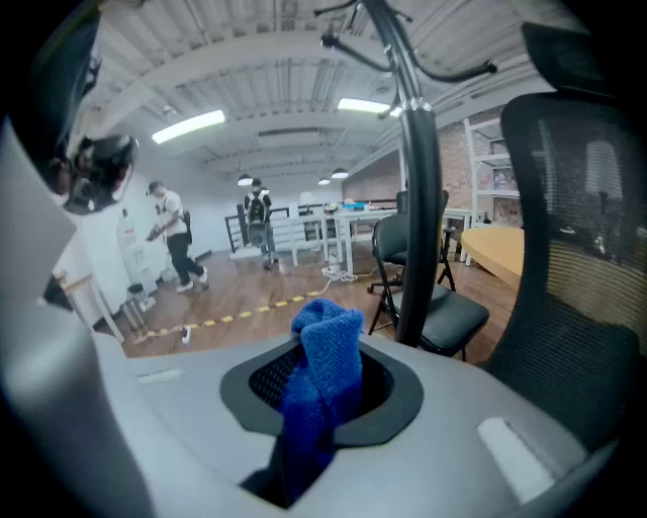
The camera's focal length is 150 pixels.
(1) Find how much deeper pixel (404, 235) is than the blue cloth at pixel (324, 355) in this image.
Solution: about 0.559 m
(2) Am I right that the coat-stand pole at pixel (414, 203) is closer to the camera than pixel (343, 259), or not?
Solution: yes
(3) Is pixel (420, 181) at less than 0.1 m from the camera?
Solution: no
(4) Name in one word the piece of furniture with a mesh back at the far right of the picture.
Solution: Chair
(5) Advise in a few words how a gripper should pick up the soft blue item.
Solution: Pinch a fold and lift gently.
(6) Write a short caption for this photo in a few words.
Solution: Two people in a bright, open workspace
(7) Give me the direct distance from the blue cloth at pixel (324, 355) to the coat-stand pole at pixel (414, 203).
Solution: about 0.208 m
